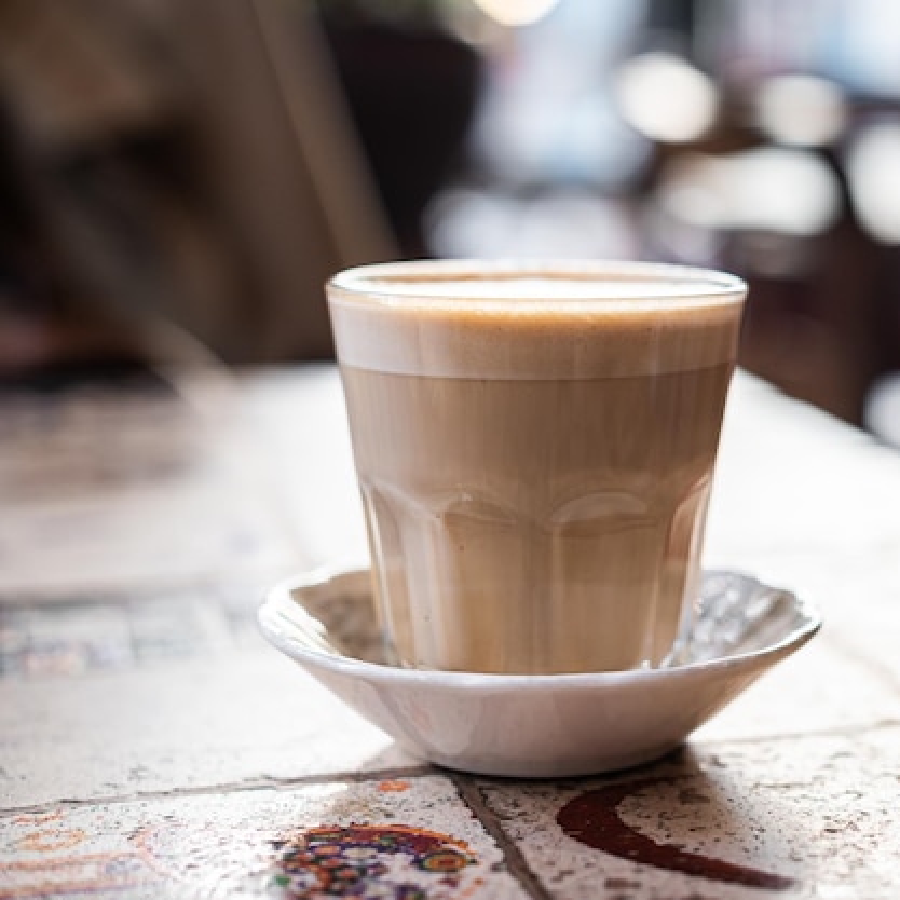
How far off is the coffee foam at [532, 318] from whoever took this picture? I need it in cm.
Roughly 55 cm.

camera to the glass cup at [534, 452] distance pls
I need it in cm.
Roughly 56 cm.

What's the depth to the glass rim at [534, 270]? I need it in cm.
Roughly 62 cm.

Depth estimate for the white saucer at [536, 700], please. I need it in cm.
Roughly 54 cm.

